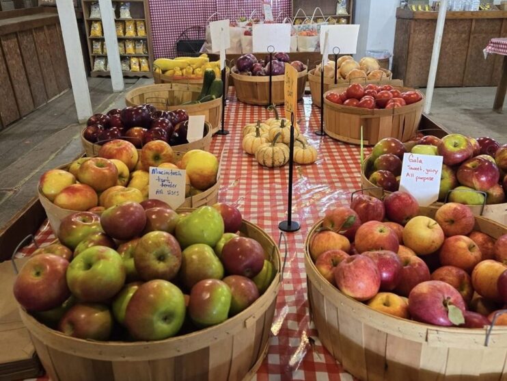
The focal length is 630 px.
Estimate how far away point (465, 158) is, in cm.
146.7
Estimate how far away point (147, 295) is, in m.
1.025
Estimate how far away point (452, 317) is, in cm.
103.8
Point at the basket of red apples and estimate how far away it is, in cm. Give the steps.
Pixel: (125, 179)
Edge pixels: (37, 190), (218, 165)
Span in the image = √((218 − 37)² + (190 − 165)²) = 183 px
Actual span ≈ 42.2 cm
Depth = focal length × actual span / span in the image = 630 × 42.2 / 183 = 145.3 cm
